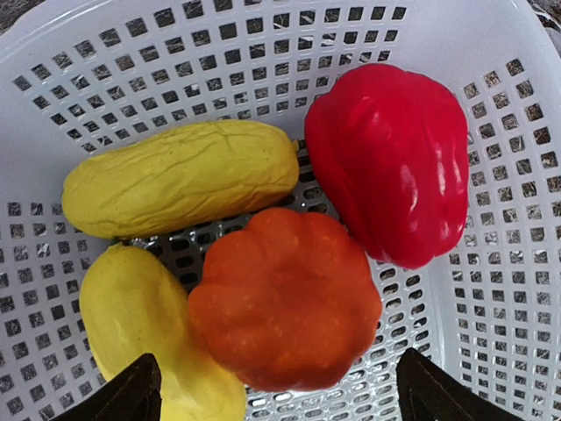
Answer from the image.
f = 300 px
end effector lateral offset to the basket at pixel (490, 307) = 11.5 cm right.
